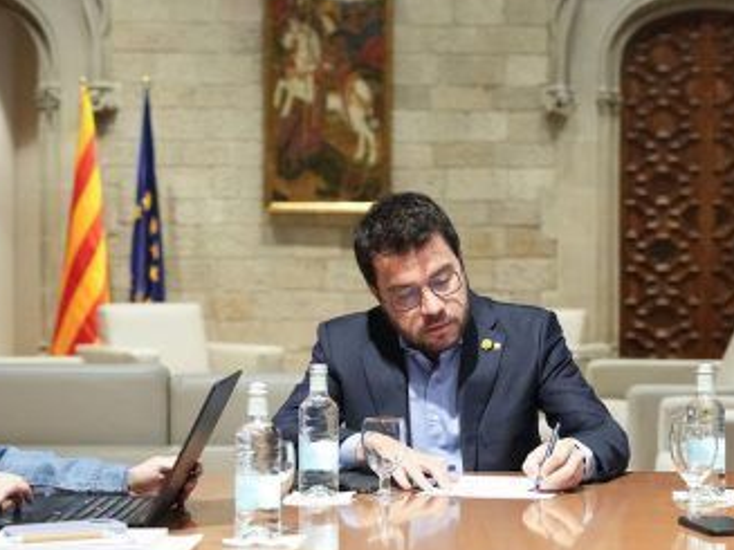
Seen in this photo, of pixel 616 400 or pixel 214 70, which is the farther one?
pixel 214 70

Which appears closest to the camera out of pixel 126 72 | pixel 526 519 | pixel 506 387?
pixel 526 519

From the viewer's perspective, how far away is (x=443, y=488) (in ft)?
10.7

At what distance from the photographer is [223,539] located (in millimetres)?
2700

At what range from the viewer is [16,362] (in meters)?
7.06

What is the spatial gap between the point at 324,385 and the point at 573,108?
8418mm

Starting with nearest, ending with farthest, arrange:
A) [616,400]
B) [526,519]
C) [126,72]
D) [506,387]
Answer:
[526,519] → [506,387] → [616,400] → [126,72]

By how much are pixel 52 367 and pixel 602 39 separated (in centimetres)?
576

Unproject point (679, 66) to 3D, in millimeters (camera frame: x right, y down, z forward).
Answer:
(2087, -1397, 11527)

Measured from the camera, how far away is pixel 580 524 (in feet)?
9.33

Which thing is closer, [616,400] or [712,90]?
[616,400]

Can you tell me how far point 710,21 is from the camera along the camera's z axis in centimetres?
1152

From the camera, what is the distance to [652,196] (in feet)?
37.9

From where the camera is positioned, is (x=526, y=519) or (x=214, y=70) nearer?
(x=526, y=519)

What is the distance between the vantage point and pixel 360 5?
11.3m

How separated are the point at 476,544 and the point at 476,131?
8.88m

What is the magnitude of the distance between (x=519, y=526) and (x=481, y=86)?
874 cm

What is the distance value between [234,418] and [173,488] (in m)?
3.53

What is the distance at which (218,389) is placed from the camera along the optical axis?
9.56 ft

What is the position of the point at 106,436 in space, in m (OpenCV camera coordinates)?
(-0.97, 0.61, 6.54)

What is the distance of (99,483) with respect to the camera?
3.27 metres

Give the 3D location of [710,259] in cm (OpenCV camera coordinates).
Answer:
(230, -11, 1151)

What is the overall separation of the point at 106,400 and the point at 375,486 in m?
3.35
